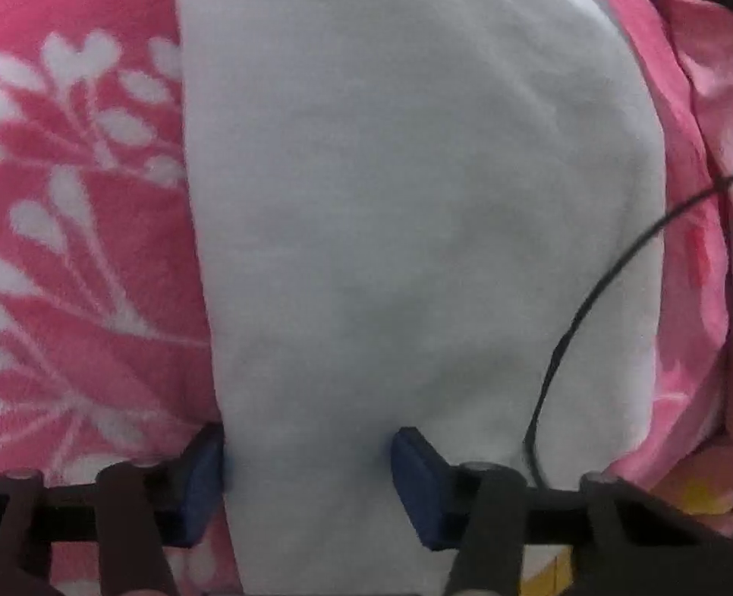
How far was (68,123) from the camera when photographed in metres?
0.128

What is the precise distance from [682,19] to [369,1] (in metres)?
0.328

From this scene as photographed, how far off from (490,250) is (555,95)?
0.264 ft

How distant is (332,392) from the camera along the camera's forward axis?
0.151m

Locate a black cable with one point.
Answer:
[596, 288]

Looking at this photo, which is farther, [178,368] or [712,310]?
[712,310]

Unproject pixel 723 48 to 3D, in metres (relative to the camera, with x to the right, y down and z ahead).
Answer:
(0.269, -0.184, 0.331)

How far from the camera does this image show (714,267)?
0.328 meters

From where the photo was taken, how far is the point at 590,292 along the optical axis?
22.5 centimetres

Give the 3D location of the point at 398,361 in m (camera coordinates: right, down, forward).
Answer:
(0.009, 0.018, 0.162)

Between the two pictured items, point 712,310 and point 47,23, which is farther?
point 712,310

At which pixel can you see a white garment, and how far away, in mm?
(382,152), 163 mm

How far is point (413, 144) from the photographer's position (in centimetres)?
16.8

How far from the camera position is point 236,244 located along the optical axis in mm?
147

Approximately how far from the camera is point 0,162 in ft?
0.386

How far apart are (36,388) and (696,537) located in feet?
0.478

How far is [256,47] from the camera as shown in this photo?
0.152 m

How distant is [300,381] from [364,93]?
86 millimetres

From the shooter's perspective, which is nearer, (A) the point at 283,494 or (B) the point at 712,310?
(A) the point at 283,494
